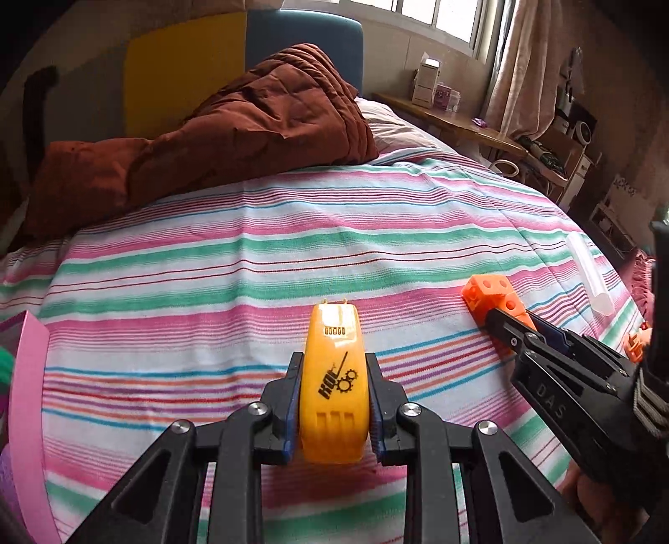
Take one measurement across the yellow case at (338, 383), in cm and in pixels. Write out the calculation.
True span ~ 2.5 cm
Edge pixels: (301, 383), (367, 383)
Span in pixels = 367 - 301 = 66 px
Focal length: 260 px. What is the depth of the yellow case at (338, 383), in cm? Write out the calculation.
Depth = focal length * true span / span in pixels = 260 * 2.5 / 66 = 9.8 cm
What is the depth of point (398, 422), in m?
0.074
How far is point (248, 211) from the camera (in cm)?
21.1
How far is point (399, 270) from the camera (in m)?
0.185
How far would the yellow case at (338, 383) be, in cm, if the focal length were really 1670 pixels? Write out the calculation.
Depth = focal length * true span / span in pixels = 1670 * 2.5 / 66 = 63.3 cm
